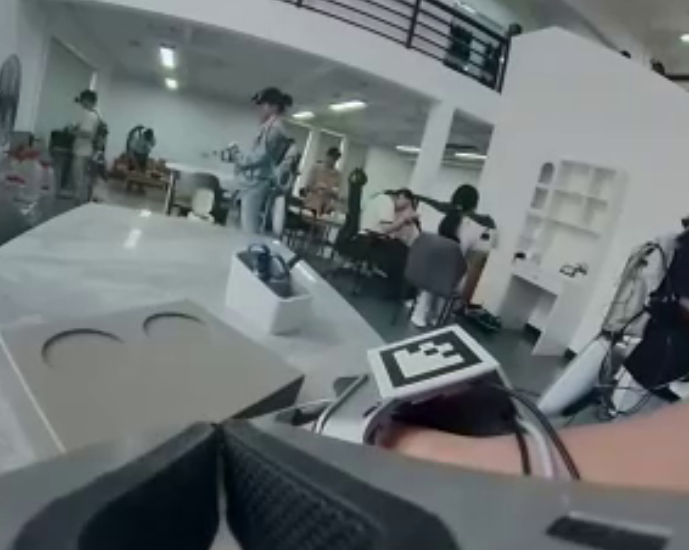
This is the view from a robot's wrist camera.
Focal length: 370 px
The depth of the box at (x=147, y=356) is 0.30 m.
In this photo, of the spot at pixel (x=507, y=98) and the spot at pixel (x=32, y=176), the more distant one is the spot at pixel (x=507, y=98).
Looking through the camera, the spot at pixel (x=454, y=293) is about 2.72 m away.
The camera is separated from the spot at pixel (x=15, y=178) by 2.61 m.
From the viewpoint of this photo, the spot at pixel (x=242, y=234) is 1.11 m away.
